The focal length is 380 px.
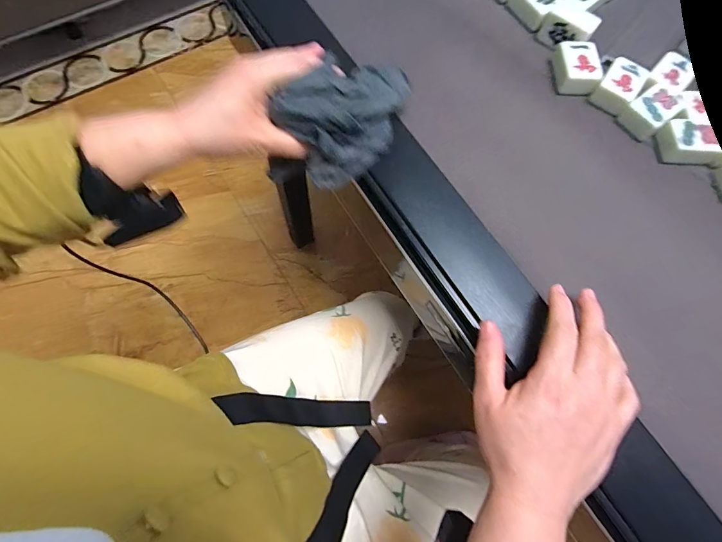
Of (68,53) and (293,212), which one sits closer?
(293,212)

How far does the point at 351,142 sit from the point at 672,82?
343mm

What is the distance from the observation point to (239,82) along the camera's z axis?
0.31m

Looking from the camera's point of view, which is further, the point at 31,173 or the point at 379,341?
the point at 379,341

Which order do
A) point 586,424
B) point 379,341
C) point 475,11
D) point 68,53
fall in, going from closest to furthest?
point 586,424 < point 475,11 < point 379,341 < point 68,53

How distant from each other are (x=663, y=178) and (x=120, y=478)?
0.49 metres

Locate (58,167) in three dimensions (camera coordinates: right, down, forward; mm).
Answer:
(-221, -75, 279)

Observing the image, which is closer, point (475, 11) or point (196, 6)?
point (475, 11)

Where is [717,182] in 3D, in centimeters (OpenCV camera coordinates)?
(35.6, -8.9, 38.3)

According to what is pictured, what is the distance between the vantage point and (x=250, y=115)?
31.4 centimetres

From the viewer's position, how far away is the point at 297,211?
112.5 centimetres

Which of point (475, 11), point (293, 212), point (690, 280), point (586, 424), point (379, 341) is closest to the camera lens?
point (586, 424)

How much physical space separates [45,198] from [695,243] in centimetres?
56.1

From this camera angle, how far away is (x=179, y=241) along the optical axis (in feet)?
3.70

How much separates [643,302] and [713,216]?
106mm

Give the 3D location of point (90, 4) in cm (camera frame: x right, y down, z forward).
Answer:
(-81.5, -80.4, 115.6)

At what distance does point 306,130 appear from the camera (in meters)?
0.31

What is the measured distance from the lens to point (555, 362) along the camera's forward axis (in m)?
0.26

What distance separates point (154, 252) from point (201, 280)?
0.17 m

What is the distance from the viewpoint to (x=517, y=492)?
0.803 ft

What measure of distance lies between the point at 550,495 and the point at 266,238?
1.00m

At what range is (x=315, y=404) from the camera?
45.6 cm

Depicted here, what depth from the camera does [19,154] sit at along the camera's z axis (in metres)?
0.27
